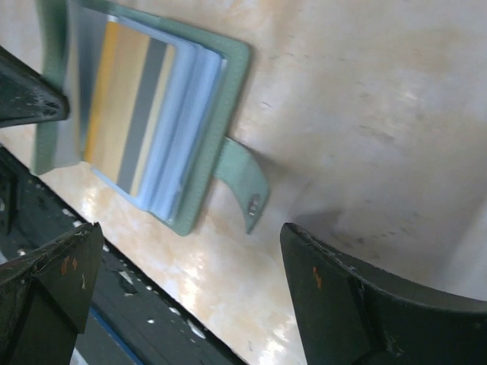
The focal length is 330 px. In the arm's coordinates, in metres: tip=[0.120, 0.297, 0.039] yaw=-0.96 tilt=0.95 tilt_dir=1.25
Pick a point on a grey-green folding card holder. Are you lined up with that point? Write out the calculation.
Grey-green folding card holder: at (225, 161)
Where the gripper would land if lowered straight down: (226, 217)
Gap right in the image ≈ 0.000 m
Gap up in the image ≈ 0.029 m
Image right, in the arm's axes = (cos(yaw), sin(yaw)) = (cos(-0.96), sin(-0.96)) = (0.574, -0.819)
Image up, in the arm's axes = (-sin(yaw), cos(yaw)) = (0.819, 0.574)
Move = gap right · image right + gap up · image up = 0.000 · (0.574, -0.819) + 0.029 · (0.819, 0.574) = (0.024, 0.017) m
Target = tip + move = (0.120, 0.297) + (0.024, 0.017) = (0.144, 0.314) m
Length of the move = √(0.024² + 0.017²) = 0.029 m
Lined up (within 0.02 m)? 0.029 ≥ 0.02, so no
